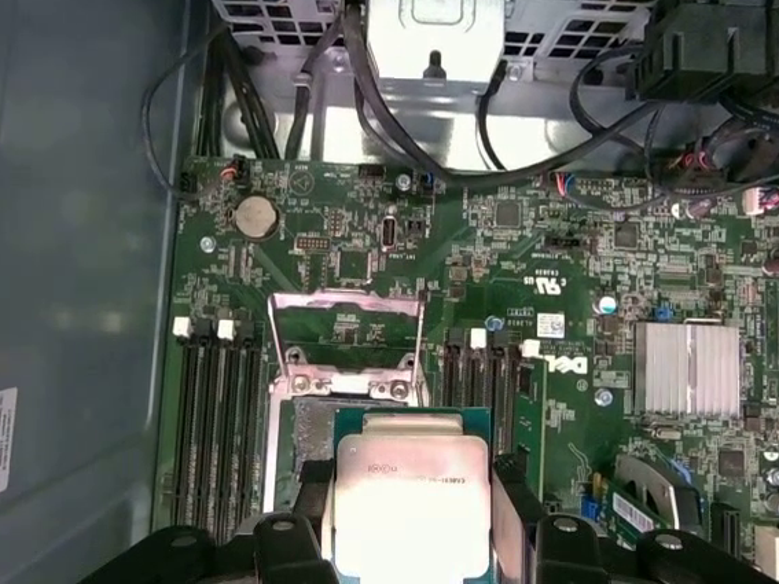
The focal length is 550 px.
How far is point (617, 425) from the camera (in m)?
0.257
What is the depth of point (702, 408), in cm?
24.5
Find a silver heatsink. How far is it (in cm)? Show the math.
Location: (690, 360)
Edge pixels: (637, 368), (741, 370)
Size in pixels = sqrt((741 - 637)^2 + (370 - 368)^2) = 104 px
True size: about 4.8 cm
Distance from the camera = focal length * true size / size in pixels = 550 * 4.8 / 104 = 25.4 cm
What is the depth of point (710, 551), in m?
0.099
